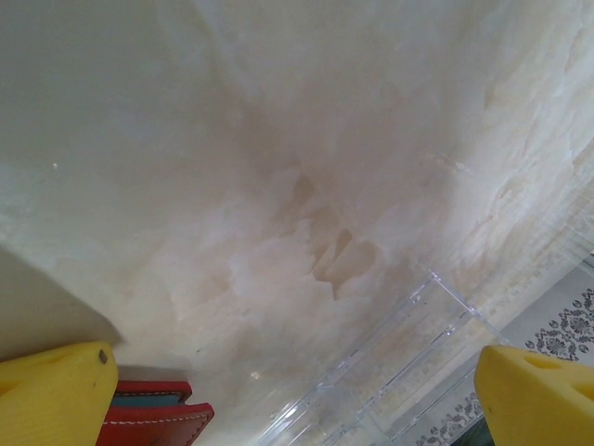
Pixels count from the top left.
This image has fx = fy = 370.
Say whether the spot at pixel column 544, row 190 sits closer to the lens than the spot at pixel column 360, row 139 does.
=> no
The spot at pixel column 277, row 194: more than 20 cm from the lens or not?
=> no
From the camera, how far is the spot at pixel column 348, row 352? I need it in centimetres. Round it. Answer in a sentence.
=> The distance from the camera to the spot at pixel column 348, row 352 comes out to 22 cm.
Depth of the spot at pixel column 593, row 289 from the viewer? I need it in centimetres. Round it. Answer in a sentence.
=> Along the camera's viewing axis, the spot at pixel column 593, row 289 is 67 cm out.
Given 6.3 cm, is the spot at pixel column 312, row 241 nearer the camera than that?
=> no
So how far is the spot at pixel column 593, row 289 from the spot at pixel column 544, row 190? I need it in centimetres. Round it. Answer in a sentence.
=> The Euclidean distance from the spot at pixel column 593, row 289 to the spot at pixel column 544, row 190 measures 61 cm.
